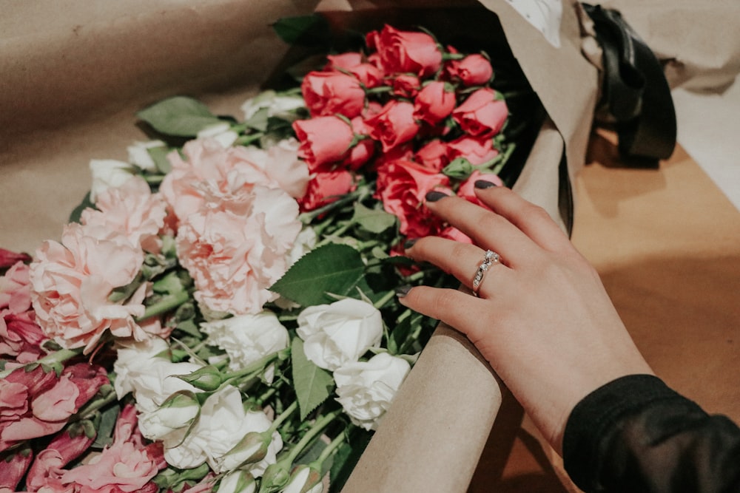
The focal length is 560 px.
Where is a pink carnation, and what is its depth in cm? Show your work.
Pixel: (225, 170)
Opposite edges: (164, 179), (303, 162)
Span in the image = √((303 - 164)² + (179 - 162)²) = 140 px
Actual span ≈ 6.9 cm
Depth = focal length × actual span / span in the image = 560 × 6.9 / 140 = 27.6 cm
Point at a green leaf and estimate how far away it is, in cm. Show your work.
Pixel: (322, 275)
Opposite edges: (271, 290), (362, 259)
Span in the image = √((362 - 271)² + (290 - 259)²) = 96 px
Actual span ≈ 4.4 cm
Depth = focal length × actual span / span in the image = 560 × 4.4 / 96 = 25.7 cm
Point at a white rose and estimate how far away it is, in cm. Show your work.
Pixel: (223, 435)
Opposite edges: (164, 454), (271, 420)
Span in the image = √((271 - 164)² + (454 - 420)²) = 112 px
Actual span ≈ 4.6 cm
Depth = focal length × actual span / span in the image = 560 × 4.6 / 112 = 23.0 cm
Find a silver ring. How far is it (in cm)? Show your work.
Pixel: (483, 268)
Opposite edges: (473, 293), (493, 251)
Span in the image = √((493 - 473)² + (293 - 251)²) = 47 px
Actual span ≈ 2.0 cm
Depth = focal length × actual span / span in the image = 560 × 2.0 / 47 = 23.8 cm
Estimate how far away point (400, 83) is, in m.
0.295
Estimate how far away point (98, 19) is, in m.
0.284
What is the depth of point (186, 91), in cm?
33.6
